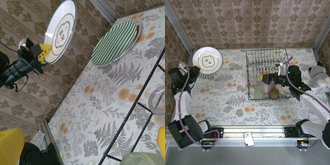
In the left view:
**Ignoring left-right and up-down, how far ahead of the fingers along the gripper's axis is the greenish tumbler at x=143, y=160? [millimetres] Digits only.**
42

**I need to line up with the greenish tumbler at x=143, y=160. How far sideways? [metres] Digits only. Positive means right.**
+0.068

